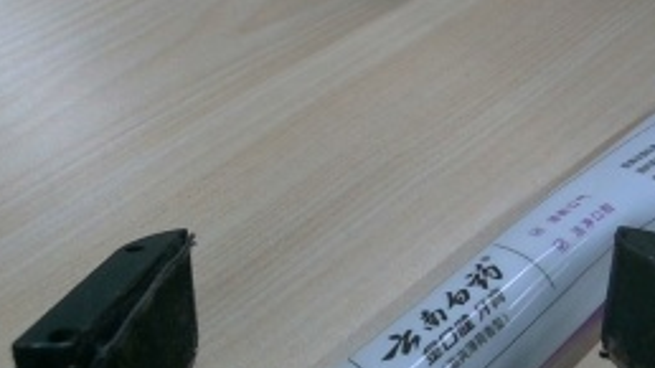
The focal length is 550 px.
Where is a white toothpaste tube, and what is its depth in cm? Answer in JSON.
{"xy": [531, 305], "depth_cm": 11.9}
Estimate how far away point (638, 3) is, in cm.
22.4
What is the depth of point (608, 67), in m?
0.20
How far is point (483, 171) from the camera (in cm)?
17.5
